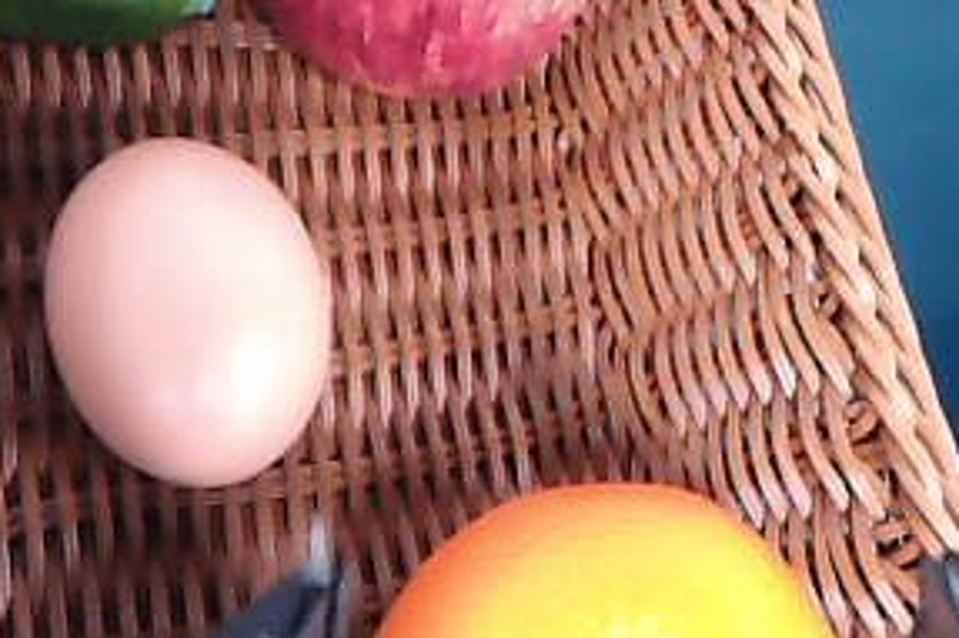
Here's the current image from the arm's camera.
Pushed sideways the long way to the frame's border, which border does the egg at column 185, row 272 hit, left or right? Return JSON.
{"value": "right"}
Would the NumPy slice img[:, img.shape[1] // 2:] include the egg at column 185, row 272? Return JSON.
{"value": "no"}
